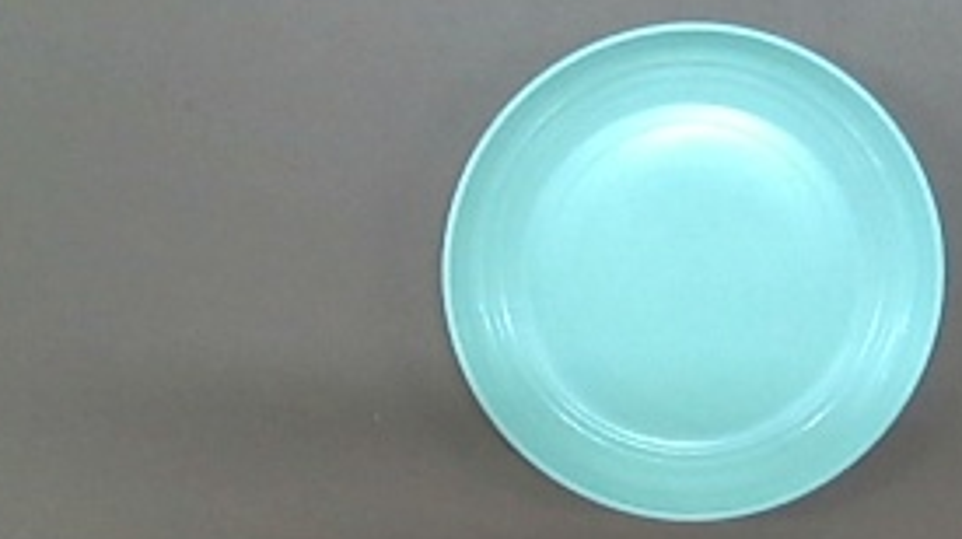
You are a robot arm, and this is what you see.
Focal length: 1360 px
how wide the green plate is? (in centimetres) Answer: 19.8
